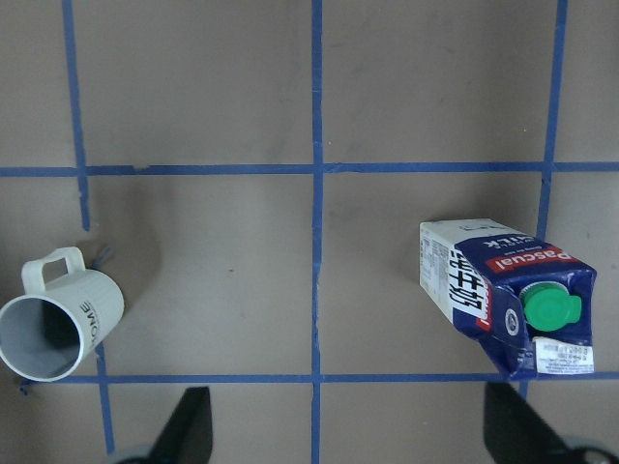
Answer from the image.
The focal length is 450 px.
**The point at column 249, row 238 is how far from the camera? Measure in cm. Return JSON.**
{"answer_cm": 48.0}

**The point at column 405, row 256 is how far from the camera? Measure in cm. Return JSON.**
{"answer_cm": 48.4}

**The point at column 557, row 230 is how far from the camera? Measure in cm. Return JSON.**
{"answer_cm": 47.8}

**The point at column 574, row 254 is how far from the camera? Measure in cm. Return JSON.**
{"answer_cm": 48.3}

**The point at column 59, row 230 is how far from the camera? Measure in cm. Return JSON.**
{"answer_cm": 48.0}

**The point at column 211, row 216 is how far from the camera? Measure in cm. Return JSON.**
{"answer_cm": 47.5}

